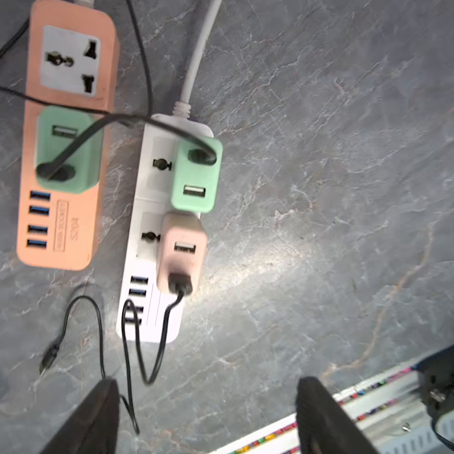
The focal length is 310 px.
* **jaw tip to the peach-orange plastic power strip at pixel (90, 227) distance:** 15 cm.
